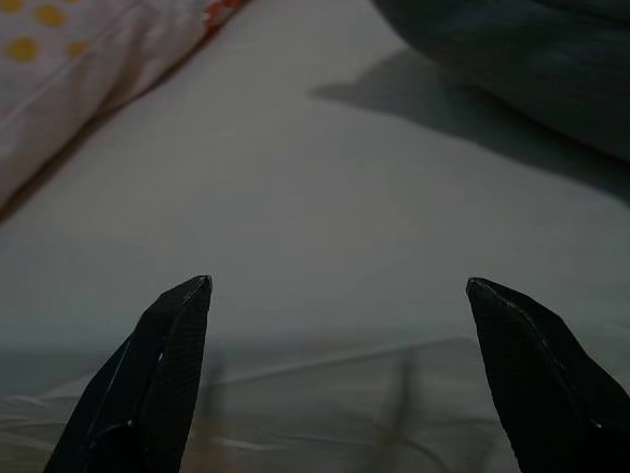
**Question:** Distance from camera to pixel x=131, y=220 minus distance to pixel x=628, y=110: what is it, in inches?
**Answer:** 1.9 in

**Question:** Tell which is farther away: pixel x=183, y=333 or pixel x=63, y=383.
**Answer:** pixel x=63, y=383

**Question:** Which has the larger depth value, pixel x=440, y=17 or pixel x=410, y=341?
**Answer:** pixel x=440, y=17

